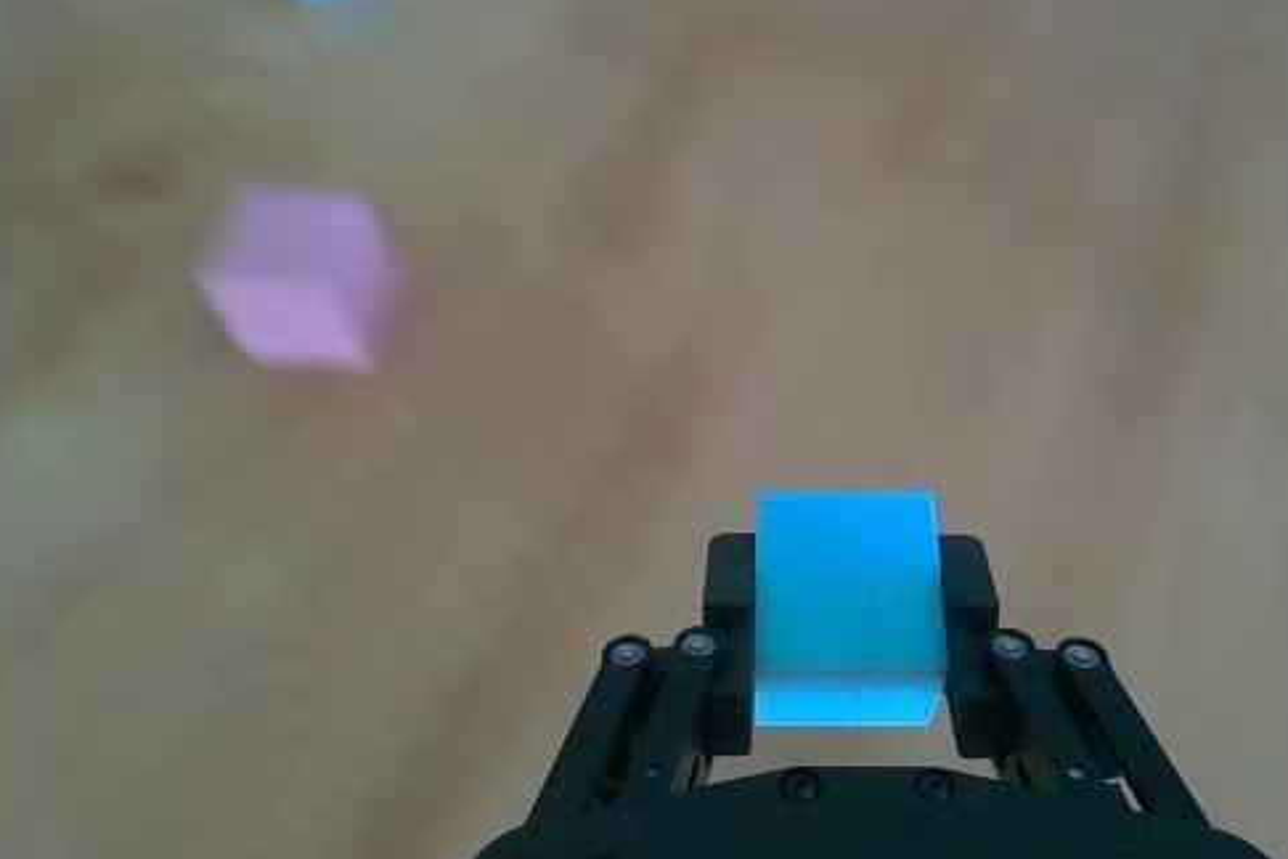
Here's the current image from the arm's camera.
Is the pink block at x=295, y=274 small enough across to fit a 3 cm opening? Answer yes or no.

no

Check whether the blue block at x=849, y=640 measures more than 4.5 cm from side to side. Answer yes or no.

no

